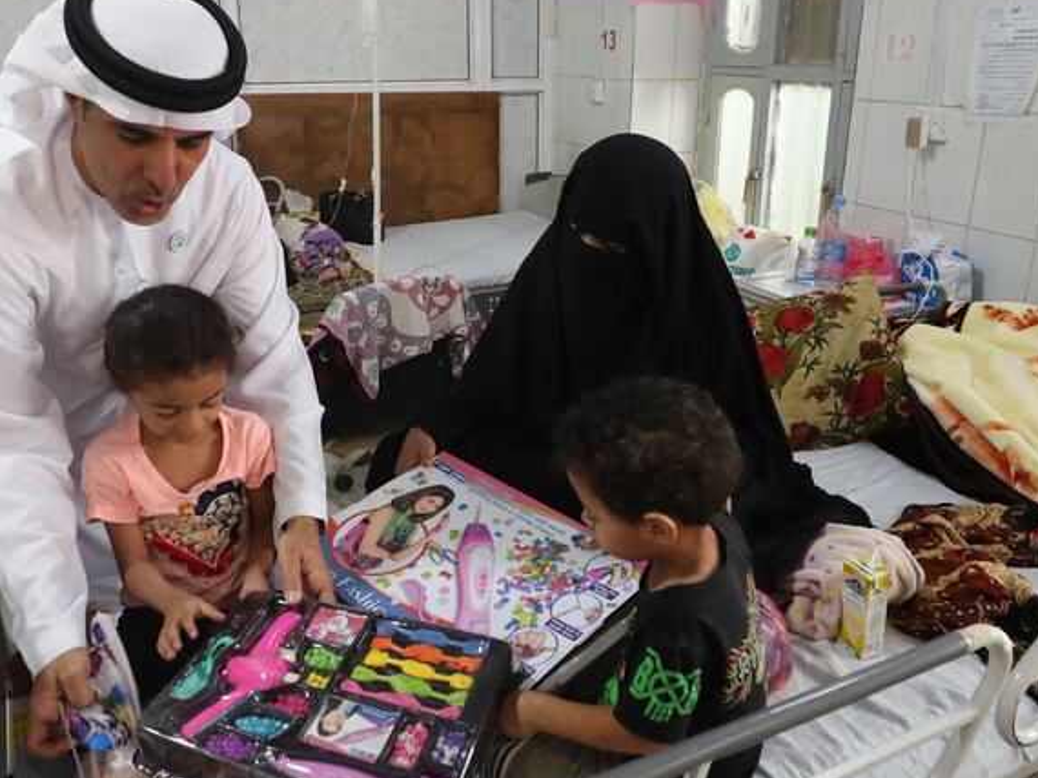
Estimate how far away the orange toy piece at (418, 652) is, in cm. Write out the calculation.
Edge pixels: (370, 646), (480, 663)
Actual span across the view ≈ 17.0 cm
Span in the image = sqrt((480 - 370)^2 + (663 - 646)^2) = 111 px
Focal length ≈ 990 px
Depth = focal length * actual span / span in the image = 990 * 17.0 / 111 = 151.6 cm
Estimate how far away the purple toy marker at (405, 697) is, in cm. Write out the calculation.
Edge pixels: (342, 680), (464, 708)
Actual span across the view ≈ 17.9 cm
Span in the image = sqrt((464 - 342)^2 + (708 - 680)^2) = 125 px
Depth = focal length * actual span / span in the image = 990 * 17.9 / 125 = 141.8 cm
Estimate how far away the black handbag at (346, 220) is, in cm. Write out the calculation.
Edge pixels: (346, 189), (346, 242)
Actual span across the view ≈ 25.4 cm
Span in the image = 242 - 189 = 53 px
Depth = focal length * actual span / span in the image = 990 * 25.4 / 53 = 474.5 cm
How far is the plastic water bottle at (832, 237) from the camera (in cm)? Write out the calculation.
Edge pixels: (834, 192), (829, 283)
Actual span across the view ≈ 32.8 cm
Span in the image = sqrt((834 - 829)^2 + (283 - 192)^2) = 91 px
Depth = focal length * actual span / span in the image = 990 * 32.8 / 91 = 356.8 cm
